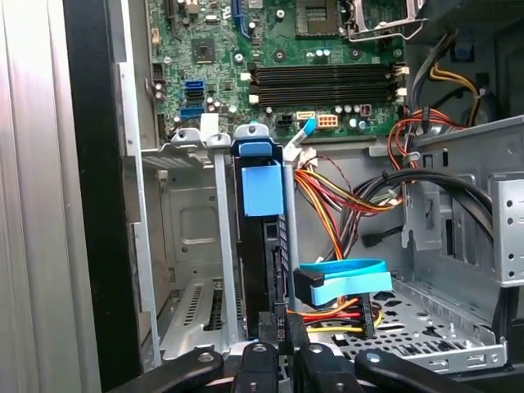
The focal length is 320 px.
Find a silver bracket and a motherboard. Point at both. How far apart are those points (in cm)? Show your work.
Silver bracket: at (359, 33), depth ~ 30.5 cm
Motherboard: at (275, 63), depth ~ 30.8 cm
Gap across the image ~ 8.4 cm
Depth gap = 30.8 - 30.5 = 0.3 cm
Total distance = sqrt(gap across the image**2 + depth gap**2) = sqrt(8.4**2 + 0.3**2) = 8.4 cm
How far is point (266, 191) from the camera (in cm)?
17.1
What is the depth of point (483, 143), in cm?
22.8
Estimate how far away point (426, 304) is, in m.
0.255
